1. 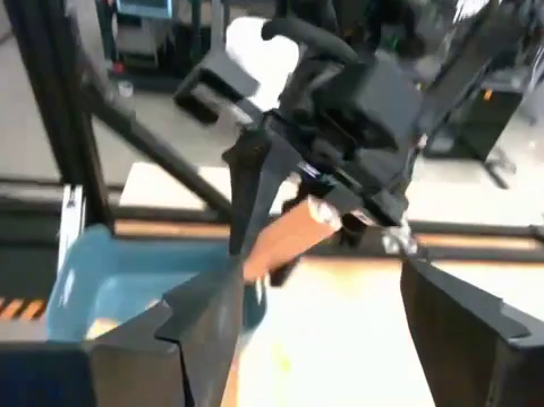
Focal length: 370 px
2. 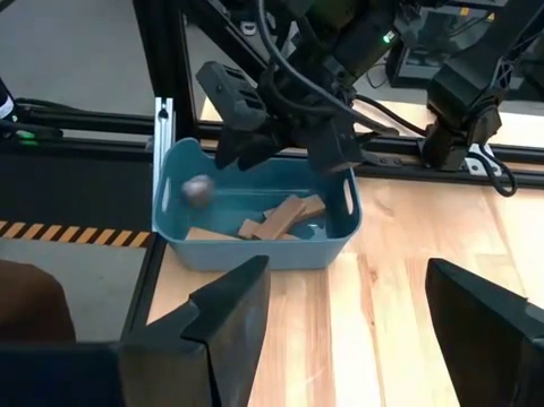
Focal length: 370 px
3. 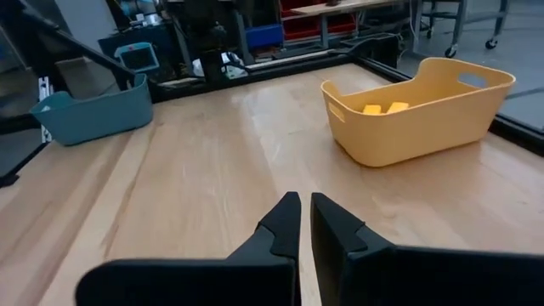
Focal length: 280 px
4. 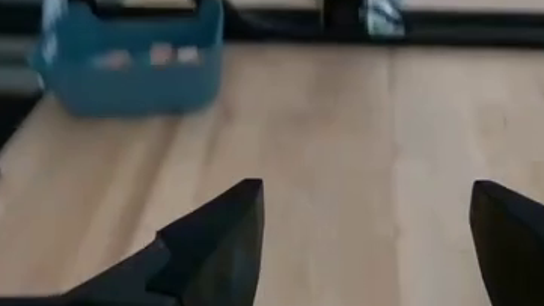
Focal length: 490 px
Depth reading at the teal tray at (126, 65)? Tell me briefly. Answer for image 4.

51.4 centimeters from the camera.

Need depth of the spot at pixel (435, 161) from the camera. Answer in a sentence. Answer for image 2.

I'd say 49.2 centimeters.

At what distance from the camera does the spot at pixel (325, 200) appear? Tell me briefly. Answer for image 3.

Approximately 9.4 centimeters.

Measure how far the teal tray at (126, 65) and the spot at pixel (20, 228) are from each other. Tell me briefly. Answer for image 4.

Best guess: 18.2 centimeters.

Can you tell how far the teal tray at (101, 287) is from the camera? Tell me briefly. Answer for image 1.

Depth: 43.3 centimeters.

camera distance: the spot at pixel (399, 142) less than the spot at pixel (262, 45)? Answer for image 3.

yes

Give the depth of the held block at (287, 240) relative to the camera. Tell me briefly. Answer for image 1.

21.6 centimeters or so.

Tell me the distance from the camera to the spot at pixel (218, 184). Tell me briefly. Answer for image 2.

46.8 centimeters or so.

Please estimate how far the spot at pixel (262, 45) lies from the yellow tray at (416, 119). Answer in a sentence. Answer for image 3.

It comes to 350.8 centimeters.

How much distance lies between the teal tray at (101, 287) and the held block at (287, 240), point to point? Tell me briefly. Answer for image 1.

Around 31.1 centimeters, point to point.

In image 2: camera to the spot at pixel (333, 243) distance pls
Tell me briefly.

34.8 centimeters from the camera.

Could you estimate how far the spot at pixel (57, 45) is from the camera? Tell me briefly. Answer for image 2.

About 221.2 centimeters from the camera.

